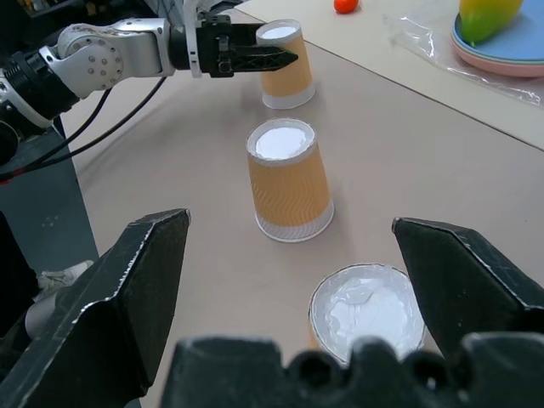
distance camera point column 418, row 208 Roughly 0.288 m.
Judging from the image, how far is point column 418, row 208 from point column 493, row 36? Roughly 0.296 m.
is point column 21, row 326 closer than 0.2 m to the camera No.
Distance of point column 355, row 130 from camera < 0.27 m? No.
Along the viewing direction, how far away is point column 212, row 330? Roughly 0.246 m.
